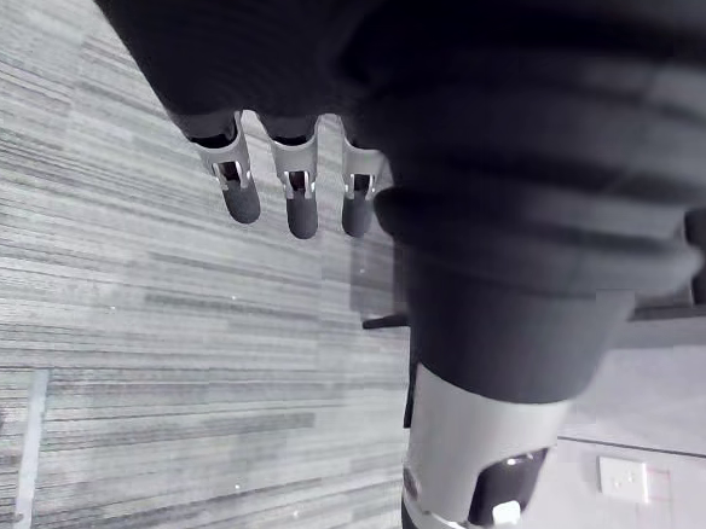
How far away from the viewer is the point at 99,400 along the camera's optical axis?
552 mm

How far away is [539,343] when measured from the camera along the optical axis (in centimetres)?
5.0

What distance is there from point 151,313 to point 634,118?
686 millimetres

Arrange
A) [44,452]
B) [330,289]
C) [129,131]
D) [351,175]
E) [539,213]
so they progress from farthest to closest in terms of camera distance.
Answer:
[330,289]
[129,131]
[44,452]
[351,175]
[539,213]

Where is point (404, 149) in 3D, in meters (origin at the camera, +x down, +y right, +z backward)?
(-0.017, 0.007, -0.053)

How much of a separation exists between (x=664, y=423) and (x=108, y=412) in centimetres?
107.4

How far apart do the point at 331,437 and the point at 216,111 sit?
0.801 metres

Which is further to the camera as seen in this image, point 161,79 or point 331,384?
point 331,384

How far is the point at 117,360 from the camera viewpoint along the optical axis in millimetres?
575

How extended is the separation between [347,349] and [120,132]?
0.599 meters

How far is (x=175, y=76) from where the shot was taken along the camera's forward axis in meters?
0.079

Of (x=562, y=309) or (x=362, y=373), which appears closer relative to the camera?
(x=562, y=309)

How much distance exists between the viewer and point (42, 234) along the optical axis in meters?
0.551

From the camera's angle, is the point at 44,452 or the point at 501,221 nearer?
the point at 501,221

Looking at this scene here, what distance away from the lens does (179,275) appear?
65.3 centimetres

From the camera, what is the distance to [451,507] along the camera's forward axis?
0.207 feet

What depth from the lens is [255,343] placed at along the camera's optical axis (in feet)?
2.347

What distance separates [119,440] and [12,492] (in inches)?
4.92

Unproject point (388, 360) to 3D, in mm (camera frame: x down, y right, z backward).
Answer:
(248, 92, -921)

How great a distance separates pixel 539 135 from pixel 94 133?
2.440ft

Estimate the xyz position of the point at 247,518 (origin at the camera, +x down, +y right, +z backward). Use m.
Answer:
(0.455, -0.189, -0.644)

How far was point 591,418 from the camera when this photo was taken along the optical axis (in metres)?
0.861

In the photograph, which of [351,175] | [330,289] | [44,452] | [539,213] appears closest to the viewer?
[539,213]
